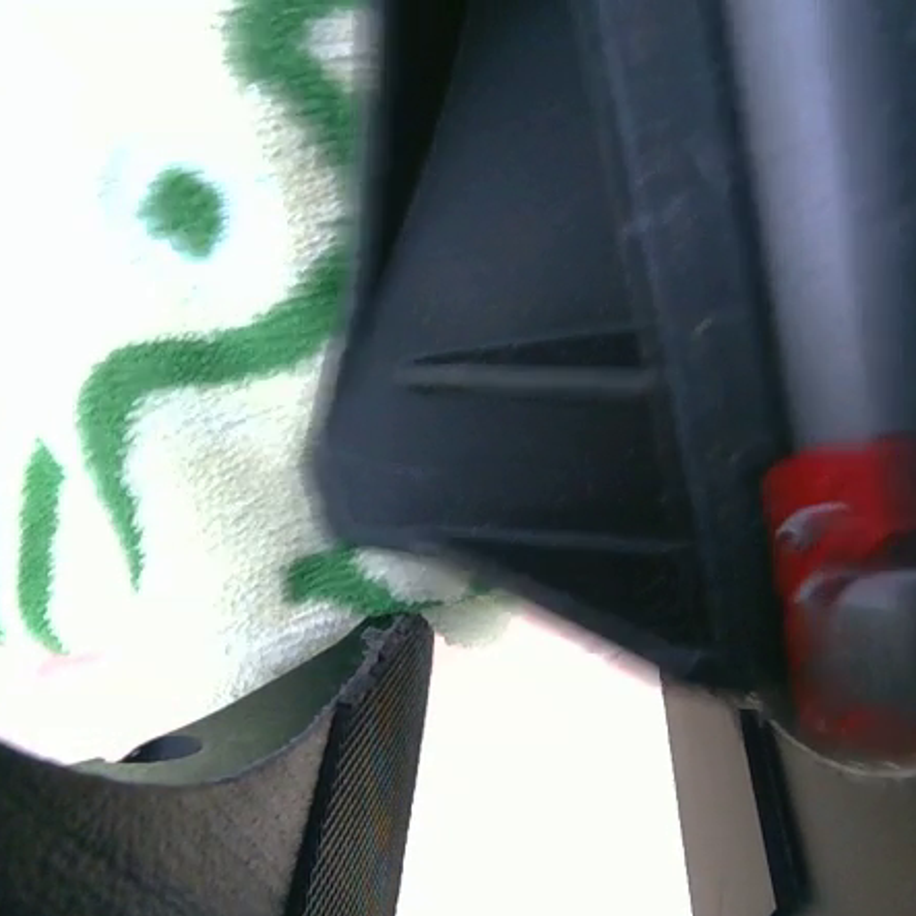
**How much approach distance remains between the fingertips and the towel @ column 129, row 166? Tell me briefly.**
18 mm along the approach axis.

**Please report the left/right offset of the towel from the gripper. Tell me briefly.**
Best guess: 53 mm left.

